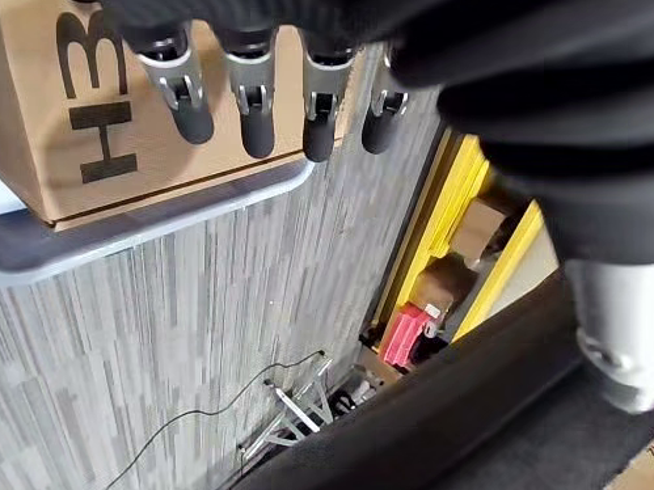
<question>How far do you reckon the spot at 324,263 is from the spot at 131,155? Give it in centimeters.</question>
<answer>154.2</answer>
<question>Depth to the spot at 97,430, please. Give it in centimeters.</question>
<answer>124.0</answer>
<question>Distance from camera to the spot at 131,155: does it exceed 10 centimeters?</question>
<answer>Yes</answer>
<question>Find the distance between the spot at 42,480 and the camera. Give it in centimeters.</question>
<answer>116.0</answer>
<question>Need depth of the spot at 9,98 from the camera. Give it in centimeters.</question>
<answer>22.1</answer>
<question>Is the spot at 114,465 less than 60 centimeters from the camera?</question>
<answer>No</answer>
